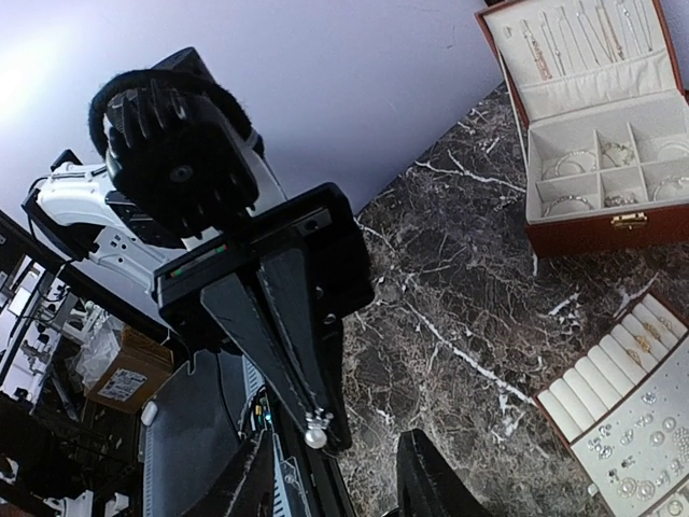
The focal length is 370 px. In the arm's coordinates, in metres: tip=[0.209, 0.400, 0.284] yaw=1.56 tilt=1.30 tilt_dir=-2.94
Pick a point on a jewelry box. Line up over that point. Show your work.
Jewelry box: at (616, 408)
Spot straight below the gripper: (528, 495)
Error right in the image ≈ 0.096 m
Error up in the image ≈ 0.044 m
Image right, in the arm's axes = (cos(yaw), sin(yaw)) = (cos(1.56), sin(1.56)) = (0.011, 1.000)
Image up, in the arm's axes = (-sin(yaw), cos(yaw)) = (-1.000, 0.011)
Move = error right × image right + error up × image up = 0.096 × (0.011, 1.000) + 0.044 × (-1.000, 0.011) = (-0.043, 0.096) m
New position = tip + move = (0.209, 0.400) + (-0.043, 0.096) = (0.166, 0.496) m
Length of the move = √((-0.043)² + 0.096²) = 0.105 m
Lined up before moving (within 0.02 m)? 0.105 ≥ 0.02, so no
